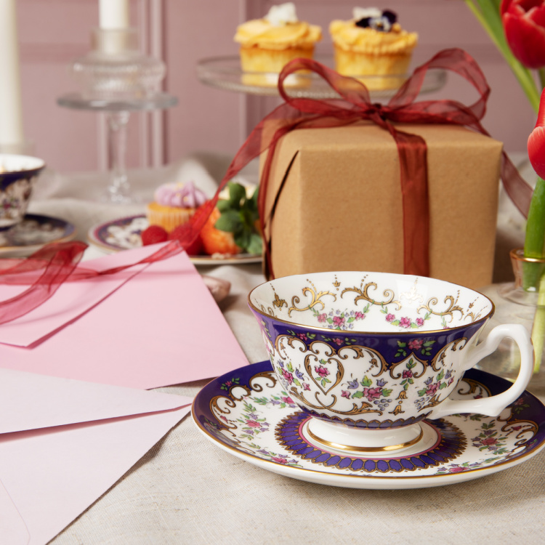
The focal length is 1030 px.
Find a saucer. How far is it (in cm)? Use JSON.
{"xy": [132, 239], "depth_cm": 77.7}
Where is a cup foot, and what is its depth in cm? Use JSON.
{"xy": [363, 438], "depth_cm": 48.0}
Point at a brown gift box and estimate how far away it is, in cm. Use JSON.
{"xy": [368, 200], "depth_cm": 62.6}
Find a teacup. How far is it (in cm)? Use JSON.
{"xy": [379, 352], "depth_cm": 46.3}
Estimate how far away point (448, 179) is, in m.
0.634
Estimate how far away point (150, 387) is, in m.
0.549
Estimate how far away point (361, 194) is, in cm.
62.4
